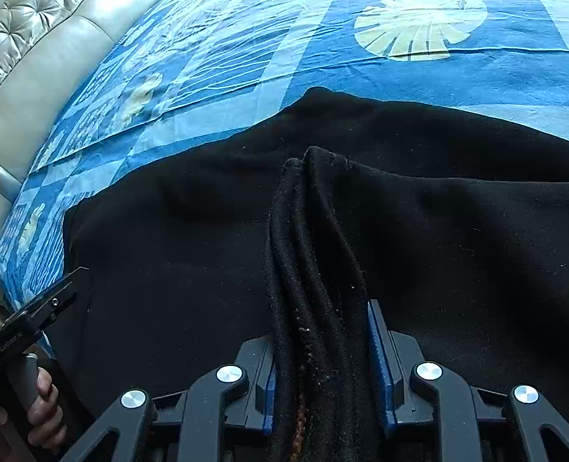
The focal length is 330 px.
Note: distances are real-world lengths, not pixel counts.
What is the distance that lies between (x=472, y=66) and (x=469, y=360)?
185mm

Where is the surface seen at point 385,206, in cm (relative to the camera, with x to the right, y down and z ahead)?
(4.2, -1.0, 13.1)

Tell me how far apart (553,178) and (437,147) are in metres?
0.059

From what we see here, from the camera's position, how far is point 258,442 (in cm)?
6.6

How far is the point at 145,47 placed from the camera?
662 mm

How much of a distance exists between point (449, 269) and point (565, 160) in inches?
3.06

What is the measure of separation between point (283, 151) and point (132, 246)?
4.96 inches

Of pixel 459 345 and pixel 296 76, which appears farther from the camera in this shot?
pixel 296 76

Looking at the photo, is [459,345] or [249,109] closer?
[459,345]

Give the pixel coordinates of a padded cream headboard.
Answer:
(34, 36)

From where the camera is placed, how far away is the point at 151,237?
21.0 centimetres

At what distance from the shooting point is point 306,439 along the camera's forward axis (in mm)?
83

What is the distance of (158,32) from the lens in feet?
2.260

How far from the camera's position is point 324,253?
11.9 cm

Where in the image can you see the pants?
[319,300]

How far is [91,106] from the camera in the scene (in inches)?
26.04

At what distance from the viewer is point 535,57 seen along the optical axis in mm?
148

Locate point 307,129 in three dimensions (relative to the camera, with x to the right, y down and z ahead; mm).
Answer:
(13, -59, 182)

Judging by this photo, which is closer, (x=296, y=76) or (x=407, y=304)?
(x=407, y=304)
